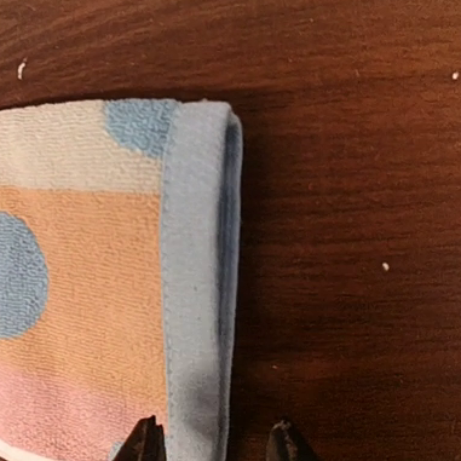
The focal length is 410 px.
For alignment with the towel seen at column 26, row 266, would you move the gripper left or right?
left

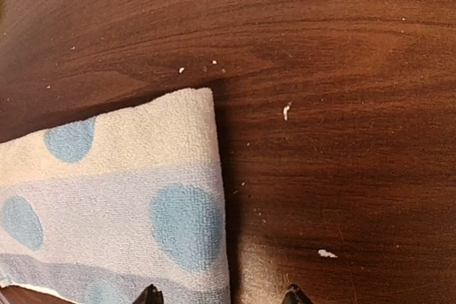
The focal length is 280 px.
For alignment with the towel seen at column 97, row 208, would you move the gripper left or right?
left

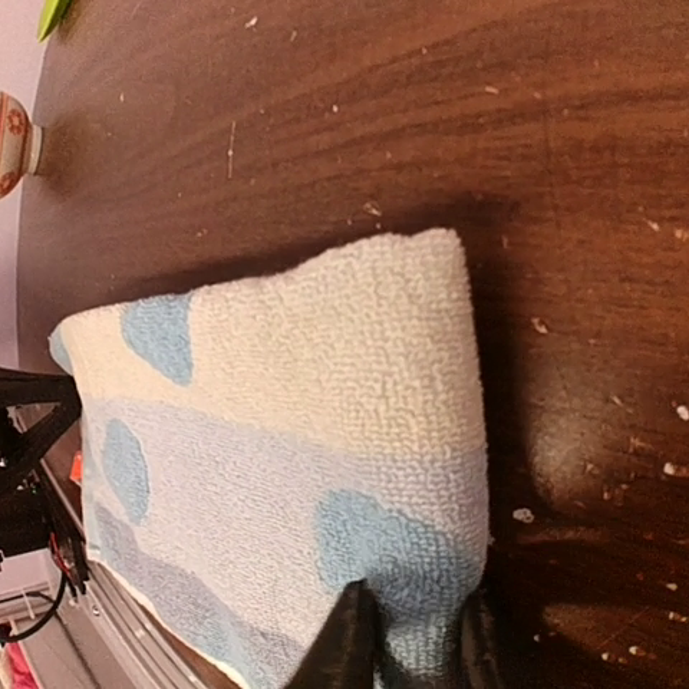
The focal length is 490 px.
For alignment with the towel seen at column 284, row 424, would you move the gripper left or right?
left

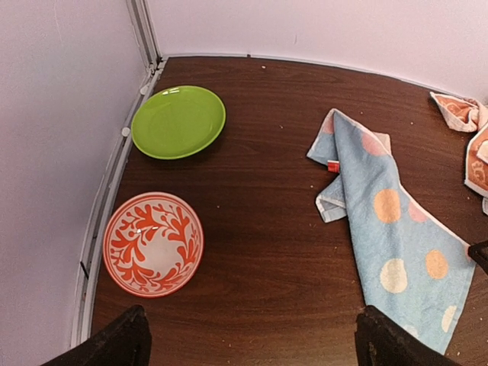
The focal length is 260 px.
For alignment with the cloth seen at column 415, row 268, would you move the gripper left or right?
right

